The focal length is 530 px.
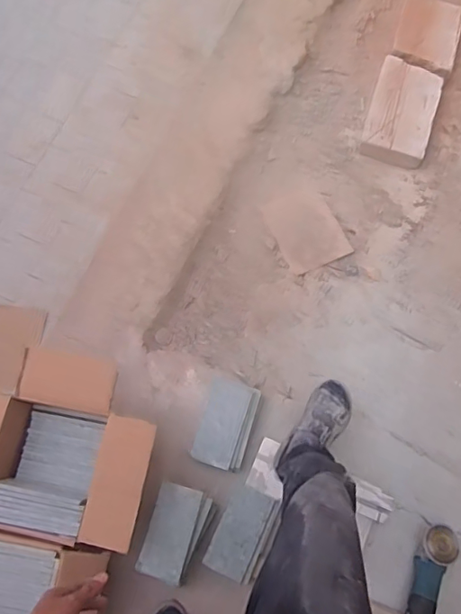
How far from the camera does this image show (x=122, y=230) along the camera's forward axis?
60.19 inches

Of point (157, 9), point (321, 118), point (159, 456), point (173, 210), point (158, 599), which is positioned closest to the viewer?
point (158, 599)

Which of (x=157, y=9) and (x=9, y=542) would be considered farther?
(x=157, y=9)

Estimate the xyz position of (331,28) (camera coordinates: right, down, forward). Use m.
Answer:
(0.353, -0.970, 1.837)

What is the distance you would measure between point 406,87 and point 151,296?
1.06m

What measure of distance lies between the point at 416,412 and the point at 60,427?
95.3 cm

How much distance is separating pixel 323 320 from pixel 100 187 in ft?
2.79

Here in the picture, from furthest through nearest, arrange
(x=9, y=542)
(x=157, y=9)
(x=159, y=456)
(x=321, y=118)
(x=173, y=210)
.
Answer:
(x=157, y=9) → (x=321, y=118) → (x=173, y=210) → (x=159, y=456) → (x=9, y=542)

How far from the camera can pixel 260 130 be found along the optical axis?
170.5cm

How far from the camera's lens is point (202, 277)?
5.190 ft

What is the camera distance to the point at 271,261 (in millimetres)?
1621

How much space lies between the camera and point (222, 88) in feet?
5.75

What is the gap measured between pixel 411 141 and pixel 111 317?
1.09 m

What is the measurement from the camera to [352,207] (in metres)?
1.66

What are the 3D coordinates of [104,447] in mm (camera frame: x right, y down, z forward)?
(-278, 313, 1175)

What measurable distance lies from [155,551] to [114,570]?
0.10 meters

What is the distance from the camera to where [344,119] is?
1.79 metres

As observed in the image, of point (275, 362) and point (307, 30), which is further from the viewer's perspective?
point (307, 30)

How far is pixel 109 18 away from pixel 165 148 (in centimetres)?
99.6

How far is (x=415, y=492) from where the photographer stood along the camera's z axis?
139.2 centimetres

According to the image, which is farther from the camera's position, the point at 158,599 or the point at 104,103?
the point at 104,103

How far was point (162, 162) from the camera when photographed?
1585mm

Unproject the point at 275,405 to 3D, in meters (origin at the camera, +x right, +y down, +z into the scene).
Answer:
(0.123, 0.266, 1.417)
